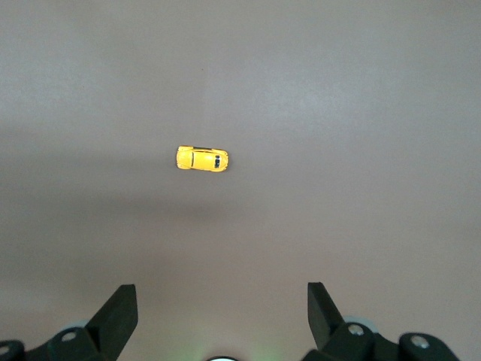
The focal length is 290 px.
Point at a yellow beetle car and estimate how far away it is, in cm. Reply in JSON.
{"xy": [211, 159], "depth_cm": 57.1}
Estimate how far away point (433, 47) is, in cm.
55.4
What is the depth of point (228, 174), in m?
0.618
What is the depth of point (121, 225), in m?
0.649
